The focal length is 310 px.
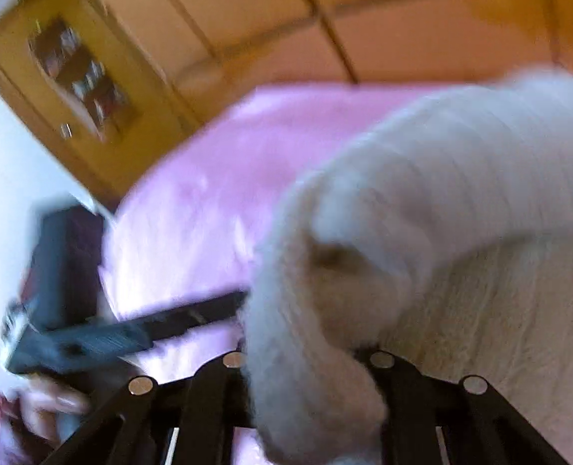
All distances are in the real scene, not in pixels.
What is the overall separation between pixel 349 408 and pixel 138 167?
2393 millimetres

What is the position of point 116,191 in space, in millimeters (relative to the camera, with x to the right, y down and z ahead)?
(-1286, -303, 2060)

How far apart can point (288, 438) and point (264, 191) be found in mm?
347

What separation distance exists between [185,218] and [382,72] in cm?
40.3

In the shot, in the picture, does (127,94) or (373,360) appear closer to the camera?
(373,360)

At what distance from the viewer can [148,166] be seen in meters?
2.144

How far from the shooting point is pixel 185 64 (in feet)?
2.541

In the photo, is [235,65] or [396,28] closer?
[396,28]

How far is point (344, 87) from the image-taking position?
1.646ft

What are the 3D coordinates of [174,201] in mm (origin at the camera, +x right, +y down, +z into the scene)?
(-190, -52, 497)

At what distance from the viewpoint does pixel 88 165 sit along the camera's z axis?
176.3 cm

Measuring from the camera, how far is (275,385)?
6.9cm

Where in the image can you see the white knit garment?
(453, 243)

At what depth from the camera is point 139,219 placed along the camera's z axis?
20.48 inches

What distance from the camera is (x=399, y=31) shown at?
0.367 metres

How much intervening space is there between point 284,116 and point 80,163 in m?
1.845

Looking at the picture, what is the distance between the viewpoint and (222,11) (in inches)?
20.36
